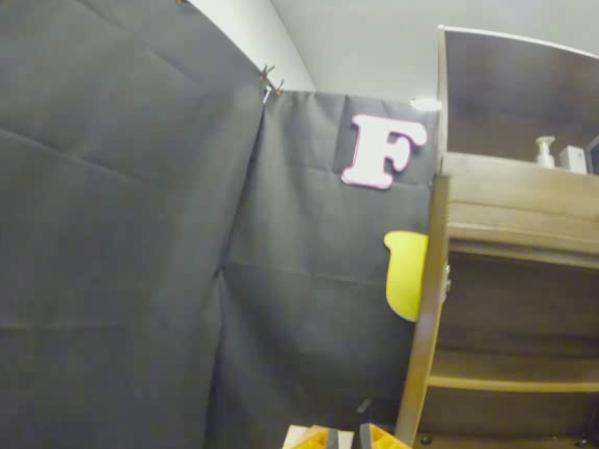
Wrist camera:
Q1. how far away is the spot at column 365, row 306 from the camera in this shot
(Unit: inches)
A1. About 38.9 in.

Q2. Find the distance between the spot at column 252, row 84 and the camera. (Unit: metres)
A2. About 1.285 m.

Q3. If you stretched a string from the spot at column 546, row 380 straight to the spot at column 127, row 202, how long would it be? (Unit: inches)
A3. About 38.2 in.

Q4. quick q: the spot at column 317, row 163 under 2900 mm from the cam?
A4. Yes.

